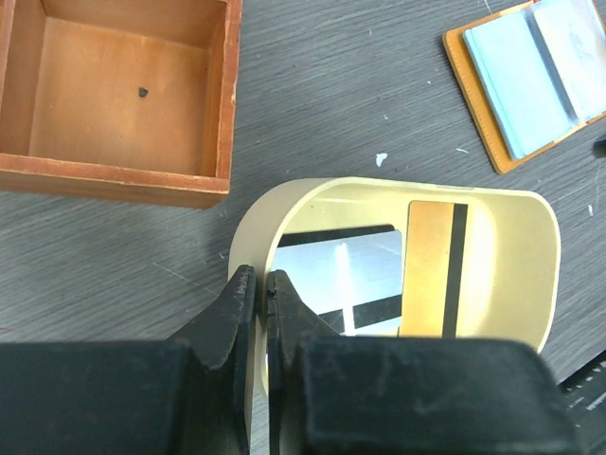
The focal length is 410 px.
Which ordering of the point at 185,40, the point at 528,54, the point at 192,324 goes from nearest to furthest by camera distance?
1. the point at 192,324
2. the point at 185,40
3. the point at 528,54

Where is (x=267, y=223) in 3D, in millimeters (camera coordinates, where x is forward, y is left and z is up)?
(151, 13, 2)

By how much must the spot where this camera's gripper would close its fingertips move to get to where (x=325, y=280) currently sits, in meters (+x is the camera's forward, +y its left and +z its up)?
(0.051, -0.027, -0.007)

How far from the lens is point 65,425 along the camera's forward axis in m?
0.029

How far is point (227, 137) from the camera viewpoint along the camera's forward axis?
0.171 meters

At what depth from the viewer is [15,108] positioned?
0.510 feet

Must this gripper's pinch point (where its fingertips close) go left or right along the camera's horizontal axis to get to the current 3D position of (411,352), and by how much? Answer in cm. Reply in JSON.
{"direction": "right", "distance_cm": 2.5}

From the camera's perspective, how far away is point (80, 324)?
0.604 feet

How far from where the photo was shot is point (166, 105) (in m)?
0.207

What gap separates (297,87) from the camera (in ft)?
0.793

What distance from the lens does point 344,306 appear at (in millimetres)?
206

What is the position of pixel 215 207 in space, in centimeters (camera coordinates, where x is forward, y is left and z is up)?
(21.5, 4.7, 1.1)

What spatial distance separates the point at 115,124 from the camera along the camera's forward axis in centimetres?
19.6

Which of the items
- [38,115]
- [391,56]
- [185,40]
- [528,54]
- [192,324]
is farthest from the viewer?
[528,54]

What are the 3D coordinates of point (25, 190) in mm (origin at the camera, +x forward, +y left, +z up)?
(175, 127, 17)

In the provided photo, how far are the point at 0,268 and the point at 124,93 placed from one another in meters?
0.102

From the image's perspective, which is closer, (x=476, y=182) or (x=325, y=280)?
(x=325, y=280)

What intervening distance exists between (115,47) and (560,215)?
316 mm

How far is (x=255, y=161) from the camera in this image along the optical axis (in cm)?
22.7

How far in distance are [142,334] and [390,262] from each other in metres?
0.132

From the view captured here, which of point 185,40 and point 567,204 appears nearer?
point 185,40

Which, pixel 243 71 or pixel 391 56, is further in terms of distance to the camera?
pixel 391 56

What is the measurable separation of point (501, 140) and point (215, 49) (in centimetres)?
20.4

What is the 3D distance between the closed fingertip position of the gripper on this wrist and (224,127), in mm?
67

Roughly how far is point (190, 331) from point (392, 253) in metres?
0.152

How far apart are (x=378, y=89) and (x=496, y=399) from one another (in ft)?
0.833

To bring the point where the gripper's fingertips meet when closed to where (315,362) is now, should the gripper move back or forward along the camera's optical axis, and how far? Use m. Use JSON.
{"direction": "back", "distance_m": 0.115}
